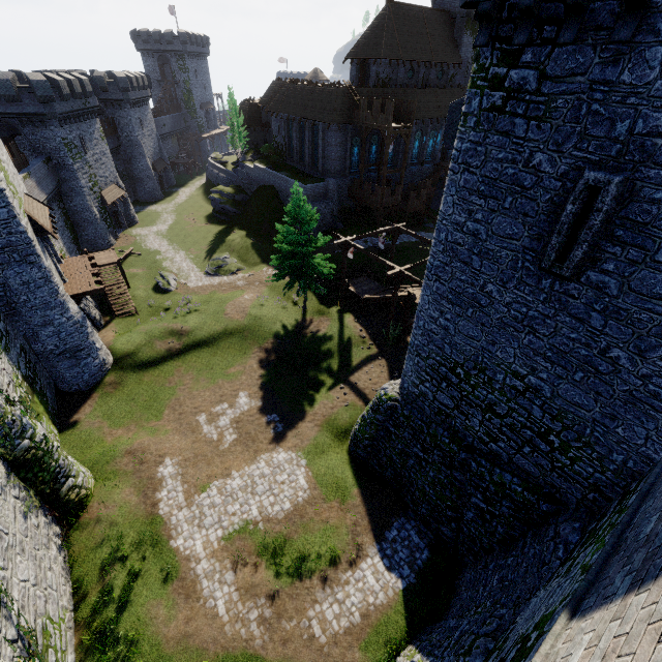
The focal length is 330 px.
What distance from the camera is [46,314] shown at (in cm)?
2000

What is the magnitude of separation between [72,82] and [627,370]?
171ft

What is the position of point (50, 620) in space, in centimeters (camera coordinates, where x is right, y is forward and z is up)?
(-985, 1161, -1014)

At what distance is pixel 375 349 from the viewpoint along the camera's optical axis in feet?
87.7

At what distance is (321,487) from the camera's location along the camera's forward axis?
17.7 m

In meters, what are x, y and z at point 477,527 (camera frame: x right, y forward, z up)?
(5.84, 13.21, -7.82)

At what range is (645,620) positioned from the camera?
2.02 meters

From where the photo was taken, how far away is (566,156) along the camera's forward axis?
24.8 feet

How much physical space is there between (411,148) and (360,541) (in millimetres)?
46887

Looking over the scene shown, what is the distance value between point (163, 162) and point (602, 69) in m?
69.6

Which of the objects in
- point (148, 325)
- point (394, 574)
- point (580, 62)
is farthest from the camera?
point (148, 325)

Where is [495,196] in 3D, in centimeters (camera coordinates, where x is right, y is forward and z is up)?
(455, 913, 372)

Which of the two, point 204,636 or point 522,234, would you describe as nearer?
point 522,234

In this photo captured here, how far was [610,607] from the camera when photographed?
2576 mm

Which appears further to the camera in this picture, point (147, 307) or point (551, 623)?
point (147, 307)

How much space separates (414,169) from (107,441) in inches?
1893

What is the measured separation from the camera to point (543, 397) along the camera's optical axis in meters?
10.0

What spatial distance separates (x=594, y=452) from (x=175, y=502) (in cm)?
1787

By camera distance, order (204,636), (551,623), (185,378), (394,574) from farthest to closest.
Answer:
(185,378), (394,574), (204,636), (551,623)

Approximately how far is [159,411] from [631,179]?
81.8ft

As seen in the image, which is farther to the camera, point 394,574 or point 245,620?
point 394,574

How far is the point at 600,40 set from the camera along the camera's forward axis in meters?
6.49

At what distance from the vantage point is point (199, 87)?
72500mm
